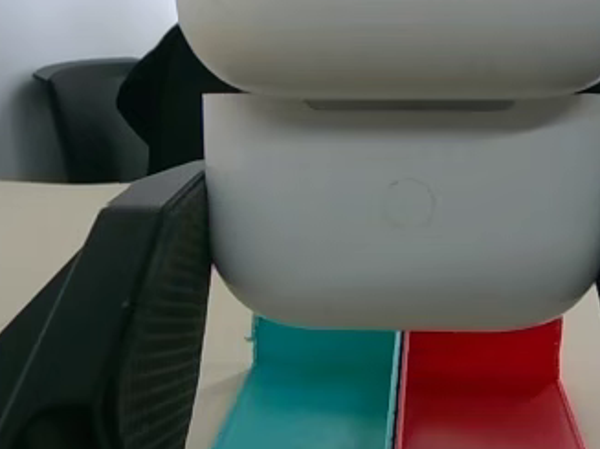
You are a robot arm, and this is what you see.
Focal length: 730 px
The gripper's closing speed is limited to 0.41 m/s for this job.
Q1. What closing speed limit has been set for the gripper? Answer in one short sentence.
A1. The gripper's closing speed limit is 0.41 m/s.

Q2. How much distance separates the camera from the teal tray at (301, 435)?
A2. 339 millimeters

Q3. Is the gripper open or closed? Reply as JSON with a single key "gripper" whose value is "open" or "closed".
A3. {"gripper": "open"}

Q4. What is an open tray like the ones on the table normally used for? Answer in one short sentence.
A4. It is normally used for holding or sorting small items.

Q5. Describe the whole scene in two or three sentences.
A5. A smooth white case with rounded corners fills much of the view, close to the camera, with a black gripper finger to its left. Below and behind it, a teal tray and a red tray sit side by side on a pale table. Dark chairs and a light wall can be seen in the background.

